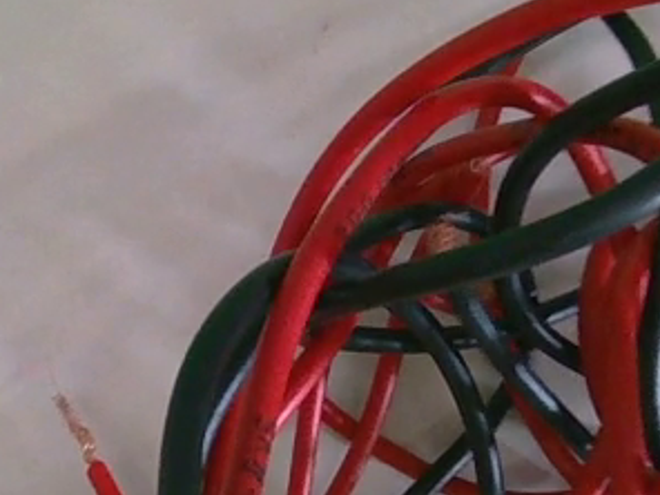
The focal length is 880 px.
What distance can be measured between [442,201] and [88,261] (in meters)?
0.056

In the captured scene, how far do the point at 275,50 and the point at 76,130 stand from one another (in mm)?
34

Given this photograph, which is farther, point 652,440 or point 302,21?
point 302,21

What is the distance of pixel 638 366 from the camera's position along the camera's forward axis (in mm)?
105

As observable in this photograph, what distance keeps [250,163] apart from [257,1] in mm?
27

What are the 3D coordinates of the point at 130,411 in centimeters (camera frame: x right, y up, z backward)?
(-3.1, -2.5, -13.2)

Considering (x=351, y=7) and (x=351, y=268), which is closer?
(x=351, y=268)

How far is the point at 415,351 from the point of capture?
0.130 meters

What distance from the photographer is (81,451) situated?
5.17 inches

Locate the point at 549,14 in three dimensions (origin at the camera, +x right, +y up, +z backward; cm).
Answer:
(1.9, 2.0, -8.1)

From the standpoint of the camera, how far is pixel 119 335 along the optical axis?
0.439 feet

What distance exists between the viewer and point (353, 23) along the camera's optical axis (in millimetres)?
141

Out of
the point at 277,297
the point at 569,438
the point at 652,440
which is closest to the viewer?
the point at 277,297

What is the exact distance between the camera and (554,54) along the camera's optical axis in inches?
5.54

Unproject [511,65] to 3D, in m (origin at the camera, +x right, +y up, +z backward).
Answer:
(0.027, 0.027, -0.137)

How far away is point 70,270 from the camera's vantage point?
0.442ft

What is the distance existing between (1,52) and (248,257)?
0.176 feet

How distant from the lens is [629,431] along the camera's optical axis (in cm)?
10.3

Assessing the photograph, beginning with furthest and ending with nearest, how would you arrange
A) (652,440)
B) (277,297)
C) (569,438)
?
(569,438), (652,440), (277,297)

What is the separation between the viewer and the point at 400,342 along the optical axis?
12.8cm

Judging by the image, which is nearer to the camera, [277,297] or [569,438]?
[277,297]

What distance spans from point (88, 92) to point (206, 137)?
21mm
